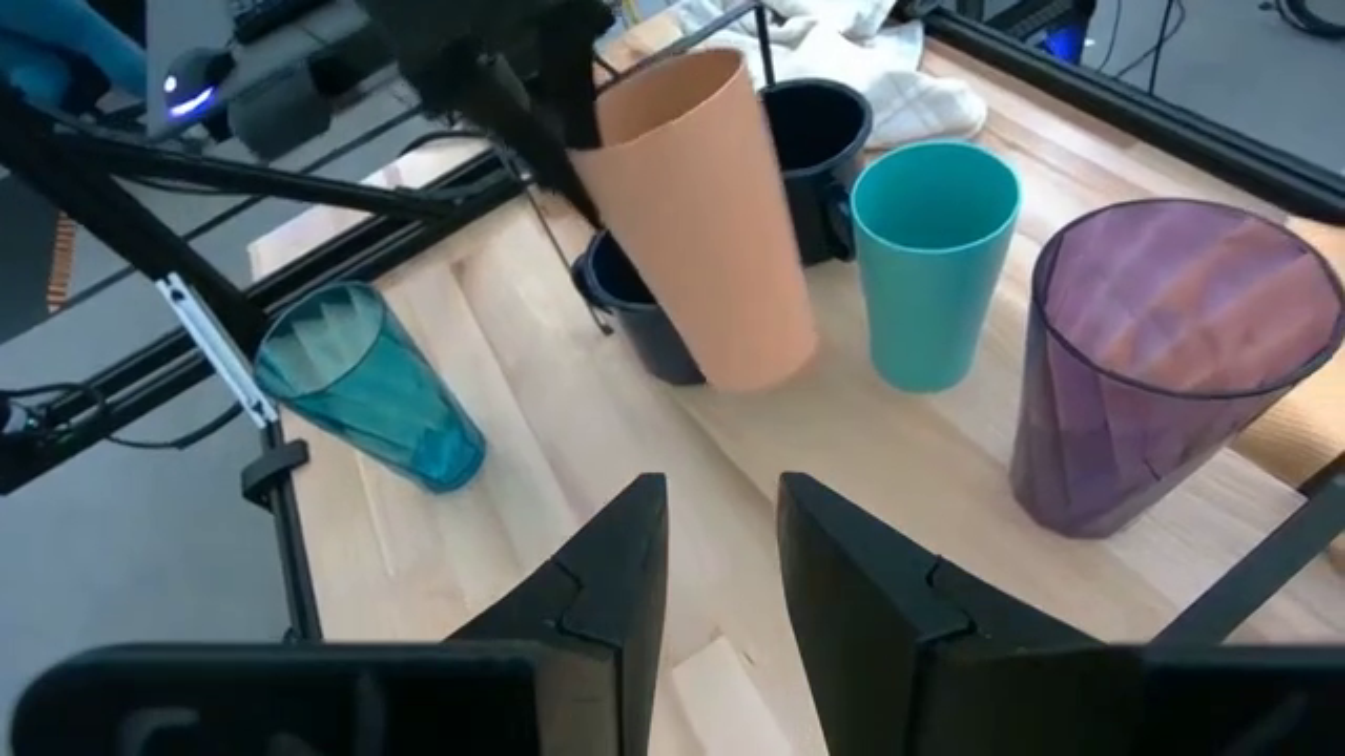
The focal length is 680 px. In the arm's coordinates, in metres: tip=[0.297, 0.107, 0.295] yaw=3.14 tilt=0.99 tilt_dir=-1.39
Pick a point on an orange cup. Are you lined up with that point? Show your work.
Orange cup: at (705, 215)
Where the gripper would land if lowered vertically: (847, 745)
Gap right in the image ≈ -0.016 m
Gap up in the image ≈ 0.151 m
Image right, in the arm's axes = (cos(yaw), sin(yaw)) = (cos(3.14), sin(3.14)) = (-1.000, 0.002)
Image up, in the arm's axes = (-sin(yaw), cos(yaw)) = (-0.002, -1.000)
Move = gap right × image right + gap up × image up = -0.016 × (-1.000, 0.002) + 0.151 × (-0.002, -1.000) = (0.016, -0.151) m
New position = tip + move = (0.297, 0.107) + (0.016, -0.151) = (0.313, -0.044) m
Length of the move = √(0.016² + (-0.151)²) = 0.152 m
Lined up (within 0.02 m)? 0.152 ≥ 0.02, so no
